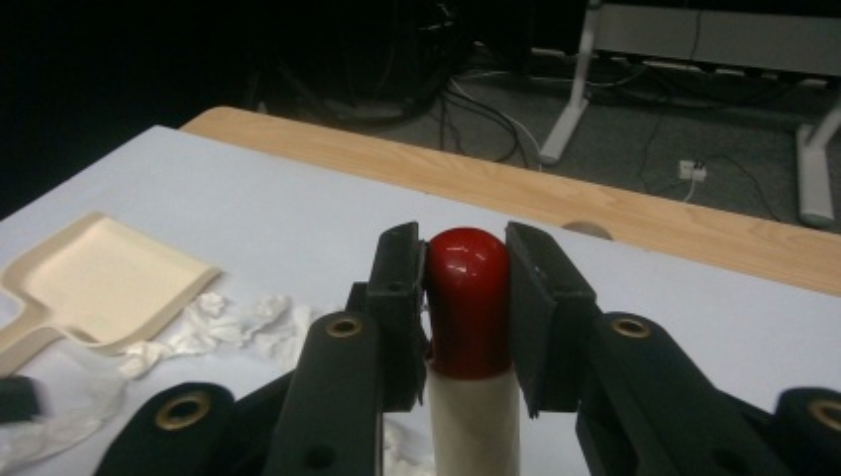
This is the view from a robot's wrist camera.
Measure longest side of the red cap. (Unit: cm) Number only.
Answer: 3.3
Let's figure out how wide the red cap is. (Unit: cm) Number only.
Answer: 1.7
The dustpan handle — depth, in cm? Number only.
Answer: 31.4
